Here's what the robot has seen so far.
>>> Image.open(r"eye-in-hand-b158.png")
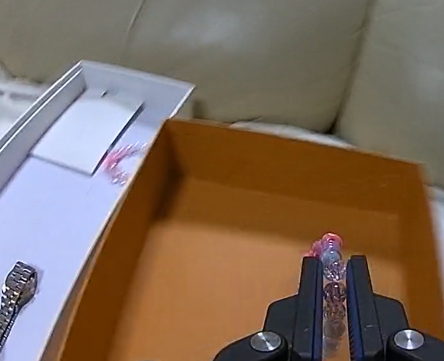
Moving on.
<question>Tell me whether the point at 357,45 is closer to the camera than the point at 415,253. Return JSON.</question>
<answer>{"answer": false}</answer>
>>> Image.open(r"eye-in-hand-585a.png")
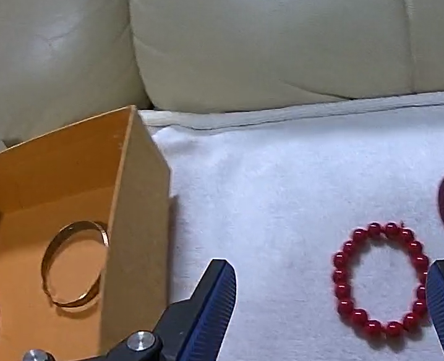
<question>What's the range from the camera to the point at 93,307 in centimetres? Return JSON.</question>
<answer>{"answer_cm": 21.8}</answer>
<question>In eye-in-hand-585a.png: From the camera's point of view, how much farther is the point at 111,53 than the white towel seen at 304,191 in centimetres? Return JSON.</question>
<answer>{"answer_cm": 11.8}</answer>
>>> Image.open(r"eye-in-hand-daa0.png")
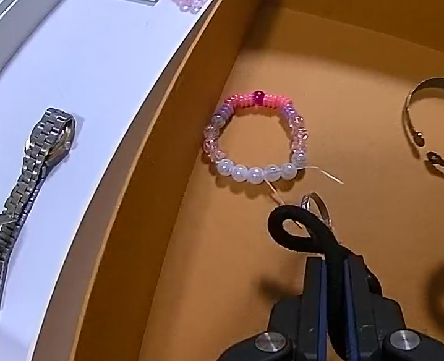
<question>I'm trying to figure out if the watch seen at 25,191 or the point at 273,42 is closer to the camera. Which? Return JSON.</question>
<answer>{"answer": "watch seen at 25,191"}</answer>
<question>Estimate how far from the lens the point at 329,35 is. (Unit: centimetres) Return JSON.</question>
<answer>{"answer_cm": 21.7}</answer>
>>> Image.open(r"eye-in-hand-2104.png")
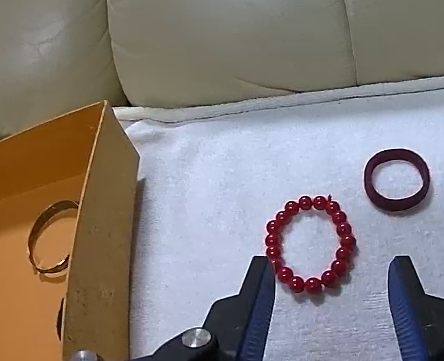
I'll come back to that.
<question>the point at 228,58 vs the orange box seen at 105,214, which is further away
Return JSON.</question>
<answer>{"answer": "point at 228,58"}</answer>
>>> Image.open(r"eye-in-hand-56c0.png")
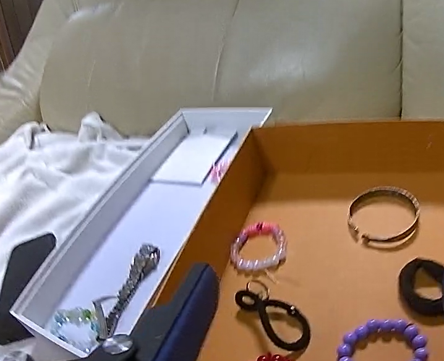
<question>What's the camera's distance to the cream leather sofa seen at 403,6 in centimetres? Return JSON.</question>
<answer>{"answer_cm": 42.3}</answer>
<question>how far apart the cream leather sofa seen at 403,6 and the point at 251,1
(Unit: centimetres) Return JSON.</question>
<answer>{"answer_cm": 21.8}</answer>
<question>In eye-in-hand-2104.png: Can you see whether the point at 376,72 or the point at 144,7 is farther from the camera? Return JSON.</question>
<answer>{"answer": "point at 144,7"}</answer>
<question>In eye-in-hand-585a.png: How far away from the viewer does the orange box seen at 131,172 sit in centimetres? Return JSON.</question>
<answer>{"answer_cm": 20.6}</answer>
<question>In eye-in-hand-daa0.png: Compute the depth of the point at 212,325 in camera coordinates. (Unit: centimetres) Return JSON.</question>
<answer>{"answer_cm": 15.2}</answer>
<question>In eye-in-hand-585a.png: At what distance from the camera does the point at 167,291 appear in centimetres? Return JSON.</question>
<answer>{"answer_cm": 21.8}</answer>
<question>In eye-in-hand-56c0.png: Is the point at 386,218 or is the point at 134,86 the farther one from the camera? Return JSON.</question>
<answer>{"answer": "point at 134,86"}</answer>
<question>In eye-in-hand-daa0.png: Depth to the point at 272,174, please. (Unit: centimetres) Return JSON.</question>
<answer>{"answer_cm": 17.2}</answer>
